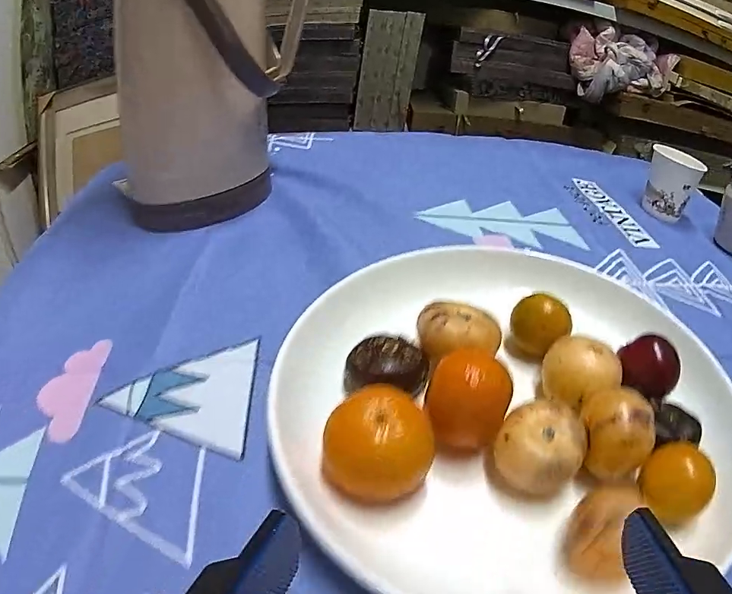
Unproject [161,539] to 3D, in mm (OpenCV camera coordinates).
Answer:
(-102, 106, 184)

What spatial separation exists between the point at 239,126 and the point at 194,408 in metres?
0.276

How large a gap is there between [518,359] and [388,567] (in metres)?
0.155

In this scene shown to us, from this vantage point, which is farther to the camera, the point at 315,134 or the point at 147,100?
the point at 315,134

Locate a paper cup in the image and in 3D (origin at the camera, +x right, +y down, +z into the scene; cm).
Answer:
(673,182), at (35.2, -15.5, 46.0)

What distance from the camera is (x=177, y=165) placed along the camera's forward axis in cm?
40.5

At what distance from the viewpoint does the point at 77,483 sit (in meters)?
0.208

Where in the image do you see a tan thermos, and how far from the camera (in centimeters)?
[194, 63], 35.2 centimeters

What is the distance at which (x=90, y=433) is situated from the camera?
0.772 ft

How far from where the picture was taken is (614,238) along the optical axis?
430 millimetres

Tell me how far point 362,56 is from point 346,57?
0.045m

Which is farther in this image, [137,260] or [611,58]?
[611,58]

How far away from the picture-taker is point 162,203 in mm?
425

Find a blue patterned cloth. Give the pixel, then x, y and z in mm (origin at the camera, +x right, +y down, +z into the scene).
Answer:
(80, 298), at (-243, -11, 345)

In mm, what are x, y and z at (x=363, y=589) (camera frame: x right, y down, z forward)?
(-6, 119, 167)

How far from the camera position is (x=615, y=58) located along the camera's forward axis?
114.0 centimetres

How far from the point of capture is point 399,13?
1.199 metres

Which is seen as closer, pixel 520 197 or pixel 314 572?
pixel 314 572

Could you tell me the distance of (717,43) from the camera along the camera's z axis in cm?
104.7

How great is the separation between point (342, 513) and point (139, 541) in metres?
0.104
